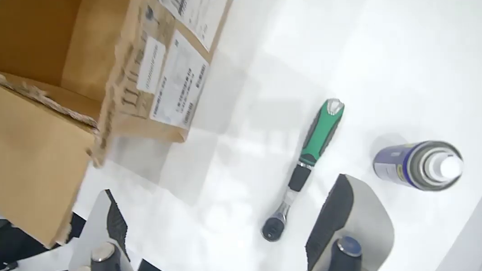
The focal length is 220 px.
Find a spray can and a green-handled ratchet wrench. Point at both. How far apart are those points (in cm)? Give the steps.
Spray can: pixel (418, 166), depth ≈ 17.6 cm
Green-handled ratchet wrench: pixel (310, 164), depth ≈ 27.6 cm
Gap across the image ≈ 5.6 cm
Depth gap = 27.6 - 17.6 = 10.0 cm
Straight-line distance = √(gap across the image² + depth gap²) = √(5.6² + 10.0²) = 11.5 cm
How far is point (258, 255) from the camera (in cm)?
32.9
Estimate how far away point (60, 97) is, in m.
0.302
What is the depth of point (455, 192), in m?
0.244
